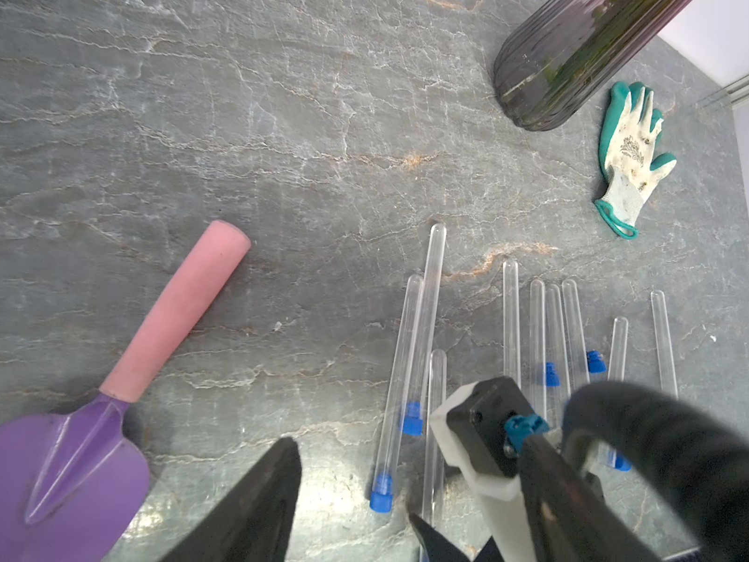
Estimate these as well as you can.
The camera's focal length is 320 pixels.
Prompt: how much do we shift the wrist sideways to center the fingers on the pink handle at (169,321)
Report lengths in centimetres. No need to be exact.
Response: left by 13 cm

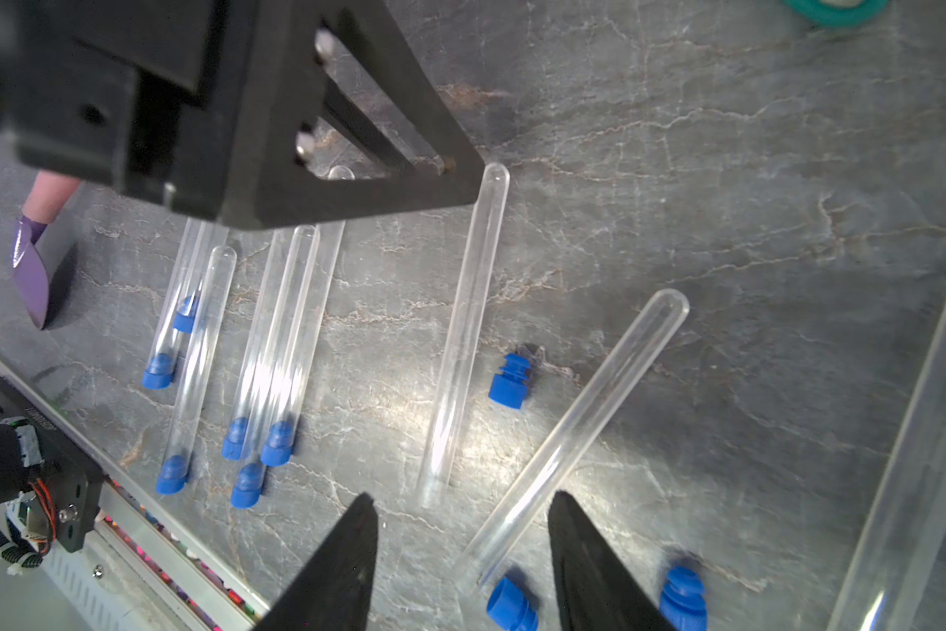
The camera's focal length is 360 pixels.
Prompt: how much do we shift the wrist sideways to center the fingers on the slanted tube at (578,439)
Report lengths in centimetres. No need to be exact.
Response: right by 5 cm

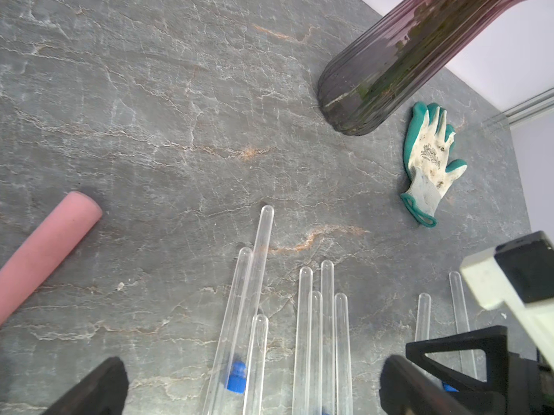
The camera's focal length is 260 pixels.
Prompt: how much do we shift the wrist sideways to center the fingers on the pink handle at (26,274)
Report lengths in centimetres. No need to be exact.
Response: left by 14 cm

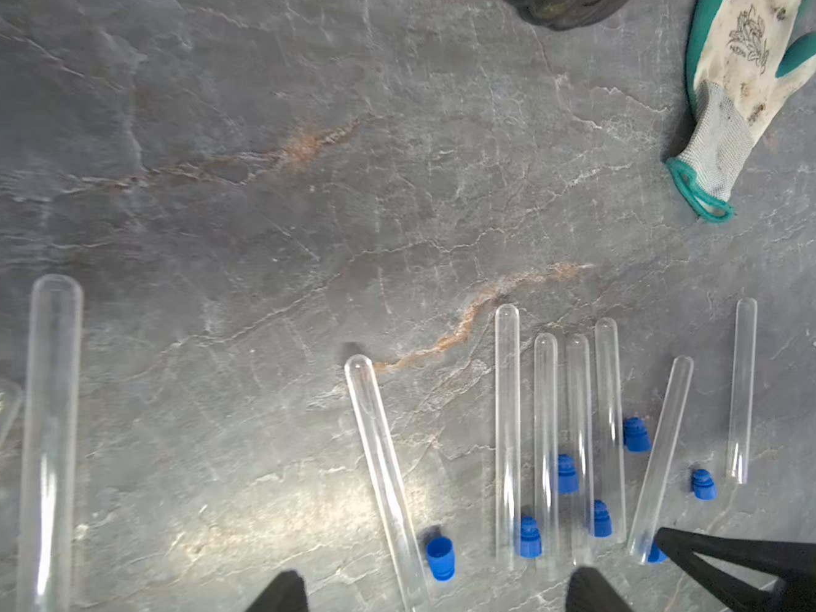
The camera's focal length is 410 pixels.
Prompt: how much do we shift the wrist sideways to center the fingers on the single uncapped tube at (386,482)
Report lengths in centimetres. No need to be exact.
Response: left by 2 cm

